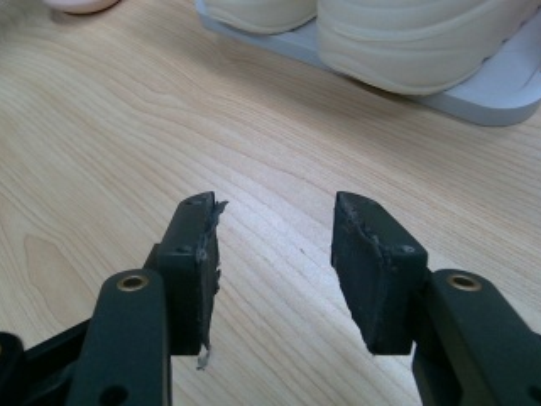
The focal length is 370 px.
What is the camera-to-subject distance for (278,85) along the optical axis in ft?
0.773

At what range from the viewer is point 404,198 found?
0.180 m

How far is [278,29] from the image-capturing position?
9.30 inches

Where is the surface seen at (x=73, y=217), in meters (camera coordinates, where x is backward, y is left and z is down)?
(-0.215, 0.120, 0.009)

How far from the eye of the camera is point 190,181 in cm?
21.1

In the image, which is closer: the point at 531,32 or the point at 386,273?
the point at 386,273

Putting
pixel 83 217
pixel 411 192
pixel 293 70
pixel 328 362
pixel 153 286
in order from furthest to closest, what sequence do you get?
pixel 293 70 → pixel 83 217 → pixel 411 192 → pixel 328 362 → pixel 153 286

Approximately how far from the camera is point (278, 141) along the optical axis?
213mm

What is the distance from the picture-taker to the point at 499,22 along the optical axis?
174mm

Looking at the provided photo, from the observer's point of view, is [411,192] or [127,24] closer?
[411,192]

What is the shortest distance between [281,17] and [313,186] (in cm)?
11.4

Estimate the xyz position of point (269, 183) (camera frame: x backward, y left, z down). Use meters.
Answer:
(-0.199, 0.001, -0.011)

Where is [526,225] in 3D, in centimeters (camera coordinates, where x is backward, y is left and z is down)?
(-16.3, -10.9, 1.0)

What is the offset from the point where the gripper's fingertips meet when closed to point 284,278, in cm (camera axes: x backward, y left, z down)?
(-5.9, -0.5, 2.9)

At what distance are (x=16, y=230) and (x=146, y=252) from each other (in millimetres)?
97

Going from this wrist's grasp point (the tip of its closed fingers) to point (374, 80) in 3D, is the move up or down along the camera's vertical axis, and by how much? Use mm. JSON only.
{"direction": "up", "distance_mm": 67}

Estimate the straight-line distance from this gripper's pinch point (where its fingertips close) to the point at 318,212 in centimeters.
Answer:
7.6

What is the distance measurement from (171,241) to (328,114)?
0.524ft

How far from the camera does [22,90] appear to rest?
294 mm

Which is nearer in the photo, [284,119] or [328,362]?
[328,362]

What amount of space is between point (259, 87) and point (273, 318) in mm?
147

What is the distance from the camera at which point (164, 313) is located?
6.2cm

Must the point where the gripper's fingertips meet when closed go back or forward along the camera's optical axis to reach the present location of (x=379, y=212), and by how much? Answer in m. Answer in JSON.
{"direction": "back", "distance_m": 0.022}

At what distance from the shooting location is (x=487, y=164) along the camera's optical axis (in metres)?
0.181

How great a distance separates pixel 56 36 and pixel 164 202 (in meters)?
0.239

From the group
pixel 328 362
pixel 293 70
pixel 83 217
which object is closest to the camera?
pixel 328 362
